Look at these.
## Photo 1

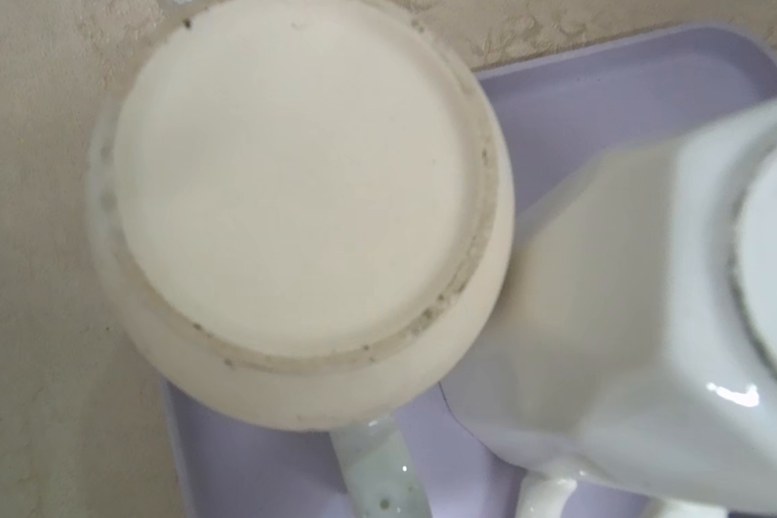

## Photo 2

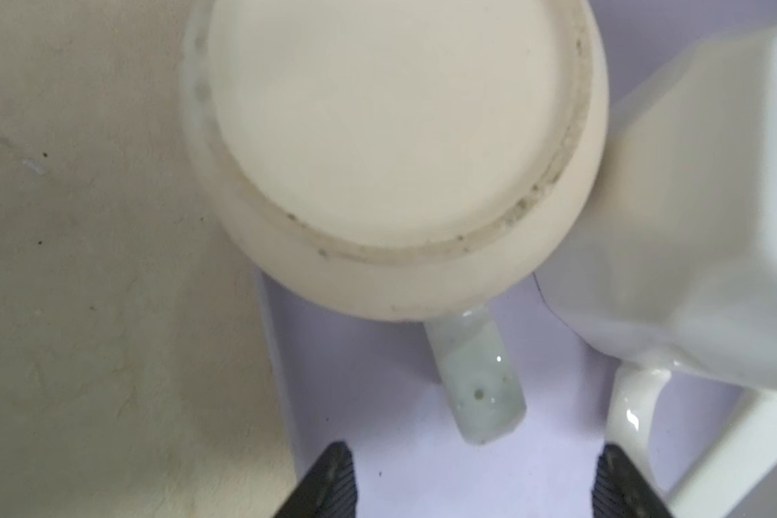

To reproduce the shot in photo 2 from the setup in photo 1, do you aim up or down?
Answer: down
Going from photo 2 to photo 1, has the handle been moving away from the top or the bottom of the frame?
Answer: the top
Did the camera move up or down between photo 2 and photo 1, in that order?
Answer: up
